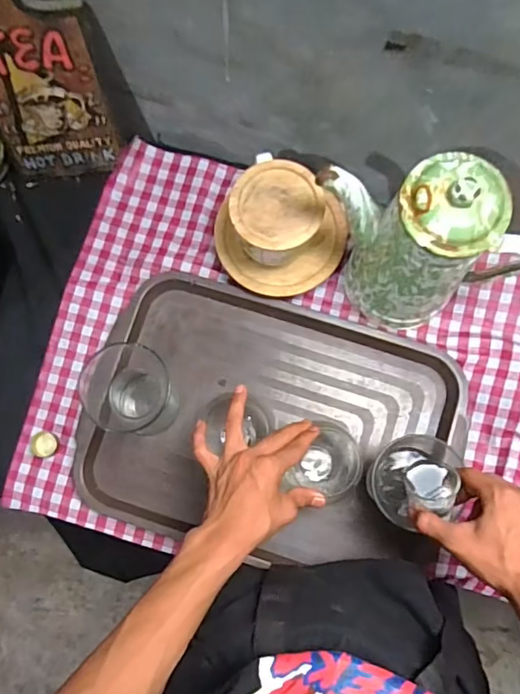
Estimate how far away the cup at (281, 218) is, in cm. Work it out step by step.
Opposite edges: (278, 158), (278, 298)
Real span: about 16.1 cm
Span in the image = 298 - 158 = 140 px
Focal length: about 530 px
Distance from the camera = focal length * real span / span in the image = 530 * 16.1 / 140 = 61.0 cm
